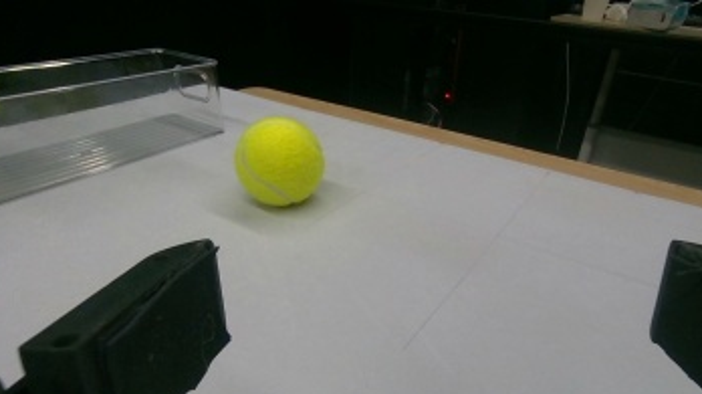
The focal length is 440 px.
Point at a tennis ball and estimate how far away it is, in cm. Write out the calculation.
Pixel: (277, 150)
Opposite edges: (235, 161), (323, 161)
Apparent size = 323 - 235 = 88 px
Actual size ≈ 6.2 cm
Distance from the camera = focal length × actual size / apparent size = 440 × 6.2 / 88 = 31.0 cm
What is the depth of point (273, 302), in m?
0.247
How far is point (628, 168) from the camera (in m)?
1.558
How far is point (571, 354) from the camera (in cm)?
22.5
